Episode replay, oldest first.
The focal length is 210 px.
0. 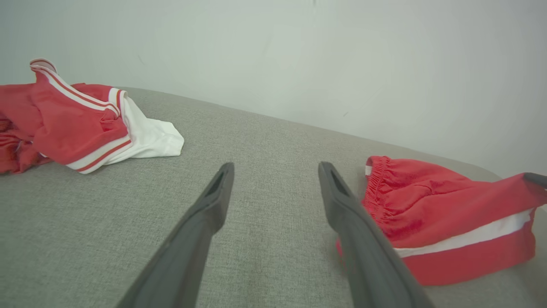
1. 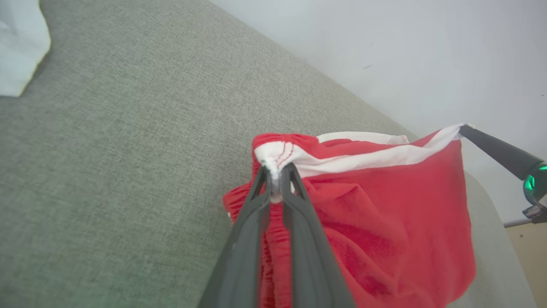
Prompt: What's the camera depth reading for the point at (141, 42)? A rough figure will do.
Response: 16 cm

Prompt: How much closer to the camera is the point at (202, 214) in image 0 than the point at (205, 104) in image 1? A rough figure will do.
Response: 8 cm

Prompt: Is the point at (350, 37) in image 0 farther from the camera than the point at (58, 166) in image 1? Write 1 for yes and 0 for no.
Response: 1

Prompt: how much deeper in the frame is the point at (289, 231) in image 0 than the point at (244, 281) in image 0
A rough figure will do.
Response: 4 cm

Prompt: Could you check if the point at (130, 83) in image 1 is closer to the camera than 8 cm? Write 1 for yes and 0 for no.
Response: 0

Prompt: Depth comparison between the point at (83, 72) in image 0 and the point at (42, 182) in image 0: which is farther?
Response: the point at (83, 72) in image 0

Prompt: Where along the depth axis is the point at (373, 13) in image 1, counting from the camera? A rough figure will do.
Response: 37 cm

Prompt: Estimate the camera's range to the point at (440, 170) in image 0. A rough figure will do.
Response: 29 cm

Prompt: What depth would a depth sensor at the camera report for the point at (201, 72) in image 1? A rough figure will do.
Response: 17 cm

